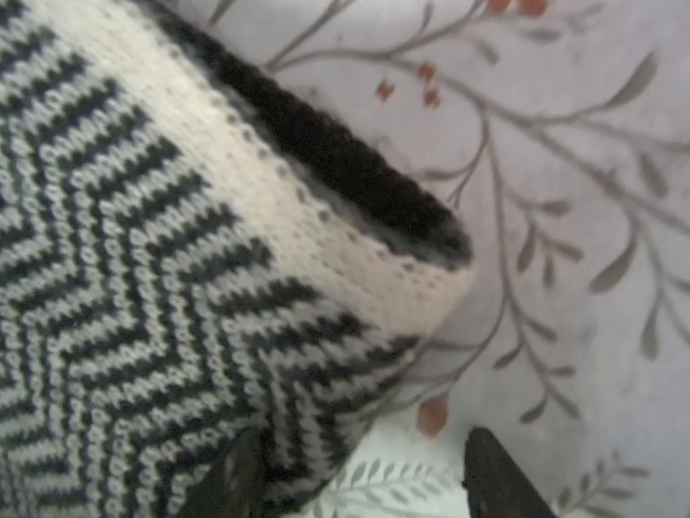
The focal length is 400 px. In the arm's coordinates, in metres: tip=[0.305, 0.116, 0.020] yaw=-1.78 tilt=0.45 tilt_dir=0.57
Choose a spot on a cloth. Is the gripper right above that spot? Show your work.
Cloth: at (118, 265)
Spot straight below the gripper: (378, 428)
Gap right in the image ≈ -0.068 m
Gap up in the image ≈ 0.040 m
Image right, in the arm's axes = (cos(yaw), sin(yaw)) = (cos(-1.78), sin(-1.78)) = (-0.208, -0.978)
Image up, in the arm's axes = (-sin(yaw), cos(yaw)) = (0.978, -0.208)
Move = gap right · image right + gap up · image up = -0.068 · (-0.208, -0.978) + 0.040 · (0.978, -0.208) = (0.053, 0.058) m
Goal = tip + move = (0.305, 0.116) + (0.053, 0.058) = (0.358, 0.174) m
Distance to move = √(0.053² + 0.058²) = 0.079 m
Lined up (within 0.02 m)? 0.079 ≥ 0.02, so no
